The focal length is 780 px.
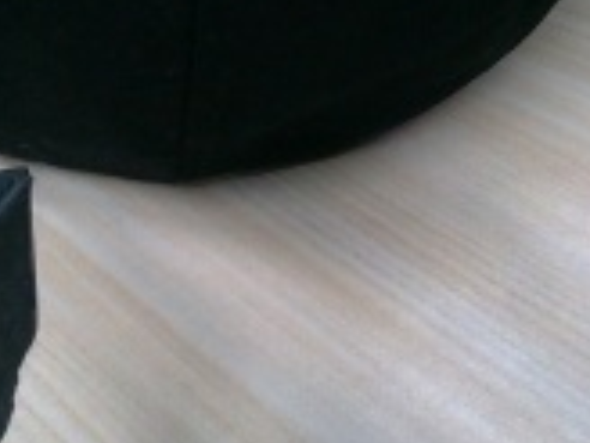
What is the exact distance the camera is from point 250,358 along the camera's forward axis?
14.3 centimetres

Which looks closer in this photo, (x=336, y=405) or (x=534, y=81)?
(x=336, y=405)

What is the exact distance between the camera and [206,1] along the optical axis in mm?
114

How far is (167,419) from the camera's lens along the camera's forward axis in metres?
0.137

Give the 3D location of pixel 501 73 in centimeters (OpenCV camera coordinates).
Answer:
(4.7, -3.4, 18.0)

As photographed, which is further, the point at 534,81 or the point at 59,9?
the point at 534,81

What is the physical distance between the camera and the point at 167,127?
0.135m

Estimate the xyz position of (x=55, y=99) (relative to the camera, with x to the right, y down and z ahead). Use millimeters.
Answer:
(-41, -21, 131)

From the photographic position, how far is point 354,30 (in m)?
0.126

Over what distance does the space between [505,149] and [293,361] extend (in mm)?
65

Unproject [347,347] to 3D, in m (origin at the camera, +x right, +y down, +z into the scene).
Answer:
(0.009, 0.022, 0.144)

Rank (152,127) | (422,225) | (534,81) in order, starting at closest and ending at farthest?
(152,127), (422,225), (534,81)

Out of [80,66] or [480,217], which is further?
[480,217]

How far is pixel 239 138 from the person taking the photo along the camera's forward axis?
0.144 meters

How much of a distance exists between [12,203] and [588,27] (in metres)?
0.150

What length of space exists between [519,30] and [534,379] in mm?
68

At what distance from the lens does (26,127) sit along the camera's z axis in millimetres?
143

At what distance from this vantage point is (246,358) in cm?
14.3

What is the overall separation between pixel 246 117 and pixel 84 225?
4.6 centimetres

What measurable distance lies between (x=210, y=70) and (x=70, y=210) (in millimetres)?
54

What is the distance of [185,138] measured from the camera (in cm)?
13.9

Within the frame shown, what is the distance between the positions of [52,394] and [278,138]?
0.062 metres

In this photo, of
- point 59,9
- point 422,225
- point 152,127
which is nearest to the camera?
point 59,9
